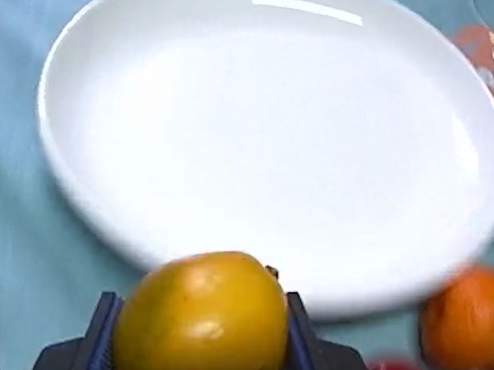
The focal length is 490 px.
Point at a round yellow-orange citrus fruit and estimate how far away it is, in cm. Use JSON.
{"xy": [203, 339], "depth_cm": 9.2}
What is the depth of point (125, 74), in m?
0.278
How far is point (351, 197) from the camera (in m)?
0.237
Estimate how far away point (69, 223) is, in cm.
22.2
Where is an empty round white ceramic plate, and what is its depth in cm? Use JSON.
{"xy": [461, 200], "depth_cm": 22.8}
